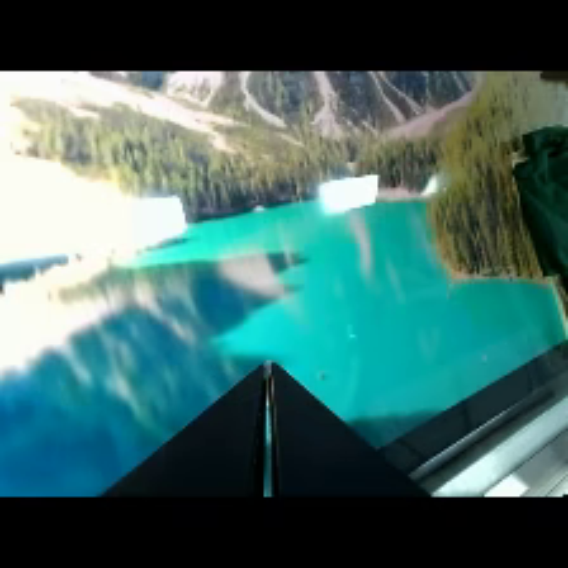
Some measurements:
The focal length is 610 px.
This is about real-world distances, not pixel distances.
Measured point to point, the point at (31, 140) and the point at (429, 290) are 502mm apart.
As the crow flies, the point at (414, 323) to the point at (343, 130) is 248mm.
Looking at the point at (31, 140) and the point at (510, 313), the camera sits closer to the point at (31, 140).
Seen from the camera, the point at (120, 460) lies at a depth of 504mm.
